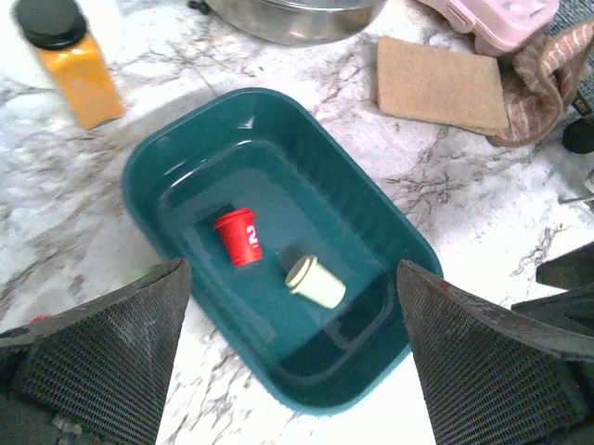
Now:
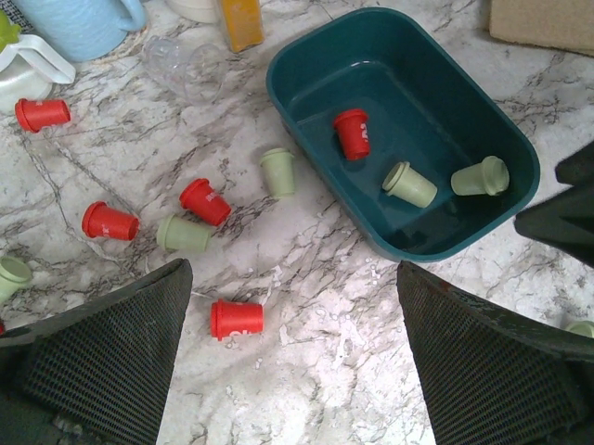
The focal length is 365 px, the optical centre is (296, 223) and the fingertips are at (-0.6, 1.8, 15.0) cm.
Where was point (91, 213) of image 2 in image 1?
out of view
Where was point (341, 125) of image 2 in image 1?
[223, 231]
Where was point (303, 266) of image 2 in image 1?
[190, 411]
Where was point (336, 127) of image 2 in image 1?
[218, 231]
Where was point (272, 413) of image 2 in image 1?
out of view
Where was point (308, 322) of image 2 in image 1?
out of view
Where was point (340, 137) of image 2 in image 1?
[224, 243]
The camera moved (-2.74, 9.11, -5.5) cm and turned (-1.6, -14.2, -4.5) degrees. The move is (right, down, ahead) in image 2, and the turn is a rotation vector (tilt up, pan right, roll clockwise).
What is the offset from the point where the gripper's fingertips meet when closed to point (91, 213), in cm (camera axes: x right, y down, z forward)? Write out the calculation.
Match in image 1: out of view, so can't triangulate
Depth by eye ≈ 33.4 cm
Right of the camera ≈ -19.0 cm
Down from the camera ≈ -0.9 cm
From the fingertips = (right, down, depth) - fingertips = (-19.0, -0.9, 33.4) - (-0.6, 1.8, 15.0) = (-18.4, -2.7, 18.4) cm
Would the fingertips close on that exact spot? no
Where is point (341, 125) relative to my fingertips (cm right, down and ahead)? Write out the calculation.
Match in image 1: (223, 231)
Lens distortion: small
Without the rotation = (223, 231) rotated by (1.6, 14.2, 4.5) degrees = (314, 219)
Disparity in y = 219 - 125 = 94 px
Pixels from centre = 219 - 223 = -4 px
Depth = (focal length * move down - pixels from centre * move ahead) / disparity = (365 * 9.11 - (-4) * (-5.5)) / 94 = (3325.15 - 22) / 94 = 3303.15 / 94 = 35.1 cm
Right of the camera = (x - centre x) * depth / focal length = (341 - 296) * 35.1 / 365 = 4.3 cm
Down from the camera = (y - centre y) * depth / focal length = (125 - 223) * 35.1 / 365 = -9.4 cm
From the fingertips = (right, down, depth) - fingertips = (4.3, -9.4, 35.1) - (-0.6, 1.8, 15.0) = (4.9, -11.2, 20.1) cm
Would the fingertips close on that exact spot? no
